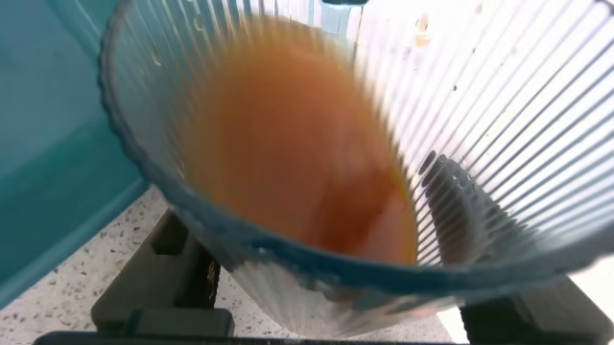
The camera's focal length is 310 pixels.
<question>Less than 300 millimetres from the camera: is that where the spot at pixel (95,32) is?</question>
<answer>Yes</answer>
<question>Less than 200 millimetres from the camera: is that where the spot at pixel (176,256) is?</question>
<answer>Yes</answer>
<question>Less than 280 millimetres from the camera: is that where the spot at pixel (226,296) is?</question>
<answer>Yes</answer>
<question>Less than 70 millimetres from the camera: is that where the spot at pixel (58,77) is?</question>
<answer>No</answer>
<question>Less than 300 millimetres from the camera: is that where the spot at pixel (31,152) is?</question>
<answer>Yes</answer>
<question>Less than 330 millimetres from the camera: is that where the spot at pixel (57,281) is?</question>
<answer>Yes</answer>
